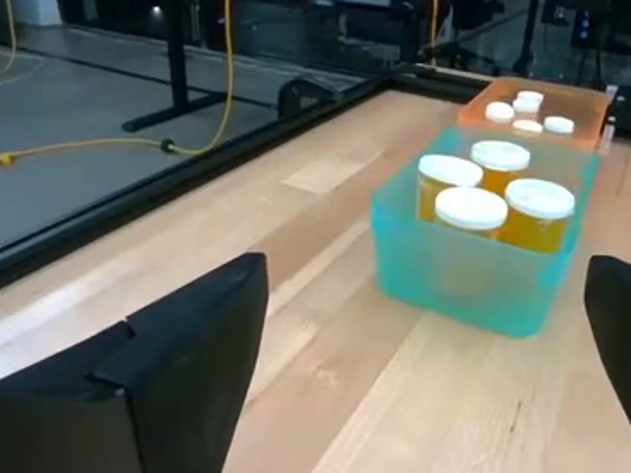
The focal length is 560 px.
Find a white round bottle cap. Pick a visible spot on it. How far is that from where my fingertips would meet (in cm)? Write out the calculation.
Where the fingertips would meet: pixel (428, 287), depth ≈ 11.0 cm
White round bottle cap: pixel (446, 168), depth ≈ 39.3 cm
Ahead = object depth - fingertip depth = 39.3 - 11.0 = 28.3 cm
Right of the fingertips ≈ 3.9 cm
Down from the fingertips ≈ -3.5 cm
Straight-line distance = √(ahead² + right² + down²) = √(28.3² + 3.9² + (-3.5)²) = 28.8 cm
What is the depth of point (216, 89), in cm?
346.7
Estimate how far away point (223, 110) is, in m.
3.19
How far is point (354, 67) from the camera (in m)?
3.86
